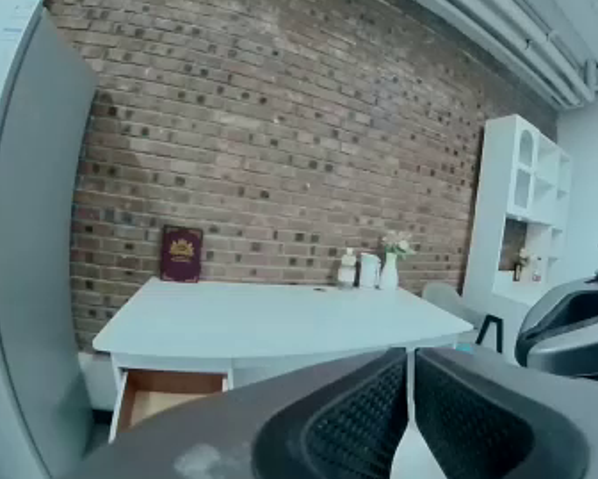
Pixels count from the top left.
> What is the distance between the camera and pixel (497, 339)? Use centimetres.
118.8 centimetres
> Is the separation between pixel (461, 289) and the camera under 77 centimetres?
nope
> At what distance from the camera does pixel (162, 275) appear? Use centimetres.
116.0 centimetres
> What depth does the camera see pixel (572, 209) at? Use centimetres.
151.6 centimetres
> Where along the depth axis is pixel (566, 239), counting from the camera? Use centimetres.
155.6 centimetres
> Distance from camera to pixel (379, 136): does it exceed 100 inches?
nope
